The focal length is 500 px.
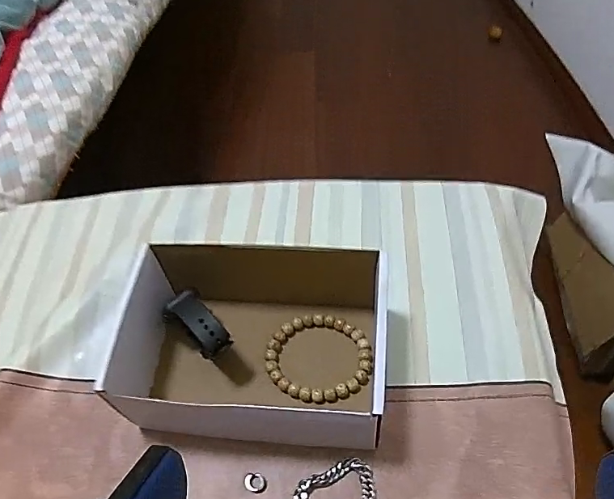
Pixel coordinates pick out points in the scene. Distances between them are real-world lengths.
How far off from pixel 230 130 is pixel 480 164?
0.646 metres

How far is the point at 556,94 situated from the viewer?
52.68 inches

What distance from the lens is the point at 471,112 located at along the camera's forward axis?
4.207 feet

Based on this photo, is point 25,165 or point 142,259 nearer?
point 142,259

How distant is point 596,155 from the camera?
81.3 centimetres

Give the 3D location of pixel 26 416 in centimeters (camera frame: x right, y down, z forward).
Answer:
(-24.2, 12.9, 35.5)

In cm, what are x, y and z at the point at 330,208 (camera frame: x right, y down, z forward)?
(2.1, -3.9, 46.6)

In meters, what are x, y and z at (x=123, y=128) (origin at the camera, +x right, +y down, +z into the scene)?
(-0.539, -0.355, 1.356)

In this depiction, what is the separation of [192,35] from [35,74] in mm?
1155

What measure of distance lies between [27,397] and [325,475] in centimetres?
26.1

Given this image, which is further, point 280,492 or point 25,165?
point 25,165

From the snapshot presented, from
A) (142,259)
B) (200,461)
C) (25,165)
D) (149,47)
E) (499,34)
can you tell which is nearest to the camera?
(200,461)

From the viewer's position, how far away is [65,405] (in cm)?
36.2

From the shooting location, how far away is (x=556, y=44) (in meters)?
1.342

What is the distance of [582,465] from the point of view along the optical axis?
67.4cm

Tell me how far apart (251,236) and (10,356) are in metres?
0.255

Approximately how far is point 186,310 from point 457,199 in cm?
27.2

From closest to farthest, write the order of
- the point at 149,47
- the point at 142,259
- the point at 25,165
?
the point at 142,259, the point at 25,165, the point at 149,47

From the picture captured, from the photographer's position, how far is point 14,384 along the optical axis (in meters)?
0.365

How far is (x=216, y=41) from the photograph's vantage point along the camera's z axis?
164.8 cm

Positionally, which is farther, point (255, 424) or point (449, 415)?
point (449, 415)

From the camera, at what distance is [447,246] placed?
427 millimetres

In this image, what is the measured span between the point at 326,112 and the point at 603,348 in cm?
92.2
